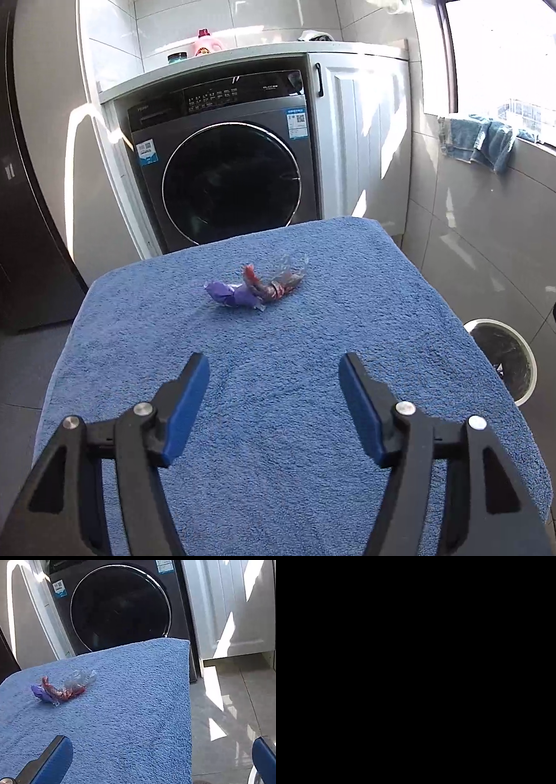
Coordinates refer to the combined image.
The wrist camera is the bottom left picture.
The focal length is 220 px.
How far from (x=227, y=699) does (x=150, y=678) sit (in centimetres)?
67.9

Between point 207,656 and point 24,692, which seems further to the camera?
point 207,656

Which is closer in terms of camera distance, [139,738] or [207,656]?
[139,738]

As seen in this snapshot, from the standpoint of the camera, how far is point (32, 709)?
43.3cm

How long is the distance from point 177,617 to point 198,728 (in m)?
0.492

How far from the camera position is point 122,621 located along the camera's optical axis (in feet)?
3.157

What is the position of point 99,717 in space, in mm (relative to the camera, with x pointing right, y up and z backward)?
(-64, -75, -347)

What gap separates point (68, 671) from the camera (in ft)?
1.750

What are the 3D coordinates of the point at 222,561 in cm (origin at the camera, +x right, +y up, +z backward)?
(34.6, 47.2, -77.0)

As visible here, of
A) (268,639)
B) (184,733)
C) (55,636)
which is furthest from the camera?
(55,636)

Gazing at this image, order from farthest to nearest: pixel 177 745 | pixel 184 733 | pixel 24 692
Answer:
pixel 24 692 > pixel 184 733 > pixel 177 745

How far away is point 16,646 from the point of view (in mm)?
1097

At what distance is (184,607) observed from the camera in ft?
3.035

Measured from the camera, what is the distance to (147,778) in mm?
225

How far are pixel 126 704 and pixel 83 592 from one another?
73.5 centimetres

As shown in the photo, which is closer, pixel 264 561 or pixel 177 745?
pixel 177 745

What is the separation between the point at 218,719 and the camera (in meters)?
0.858

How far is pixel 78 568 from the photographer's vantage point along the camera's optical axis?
0.862 m

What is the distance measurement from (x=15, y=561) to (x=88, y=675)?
0.809 metres

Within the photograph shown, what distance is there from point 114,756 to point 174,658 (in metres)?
0.238

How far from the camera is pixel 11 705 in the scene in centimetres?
48.7

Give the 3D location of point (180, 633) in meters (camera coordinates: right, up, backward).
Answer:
(0.192, 0.178, -0.956)

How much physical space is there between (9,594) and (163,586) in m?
0.789
